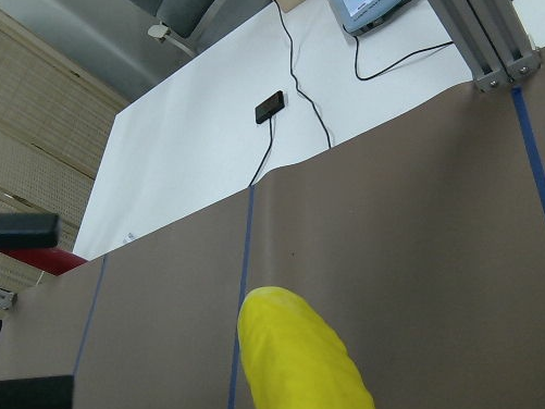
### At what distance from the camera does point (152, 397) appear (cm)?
71.3 centimeters

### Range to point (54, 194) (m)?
2.092 meters

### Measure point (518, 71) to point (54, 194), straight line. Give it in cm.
194.0 centimeters

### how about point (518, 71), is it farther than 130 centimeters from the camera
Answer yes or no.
no

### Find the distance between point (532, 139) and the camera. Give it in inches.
19.9 inches

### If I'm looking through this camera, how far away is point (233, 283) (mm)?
714 millimeters

